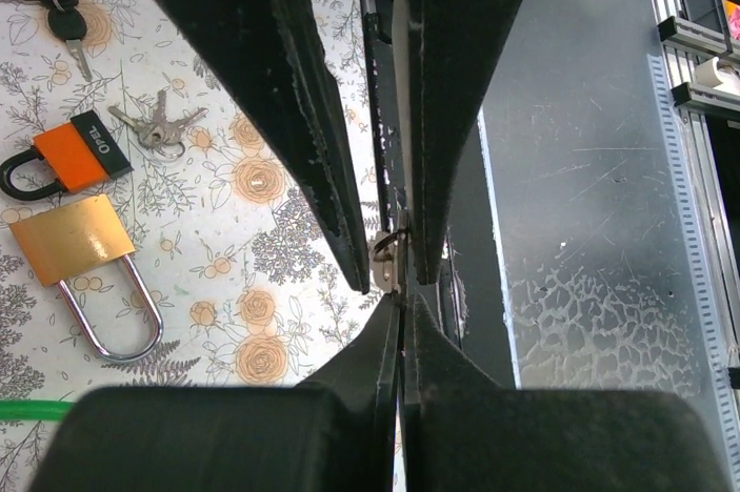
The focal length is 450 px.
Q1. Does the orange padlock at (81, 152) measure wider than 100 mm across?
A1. Nope.

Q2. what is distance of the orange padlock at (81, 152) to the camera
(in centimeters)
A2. 30.3 cm.

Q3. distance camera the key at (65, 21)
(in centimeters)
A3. 32.6 cm.

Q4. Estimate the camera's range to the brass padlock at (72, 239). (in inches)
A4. 11.6 in.

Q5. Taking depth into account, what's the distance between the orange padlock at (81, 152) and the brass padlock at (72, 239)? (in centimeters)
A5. 5.9 cm.

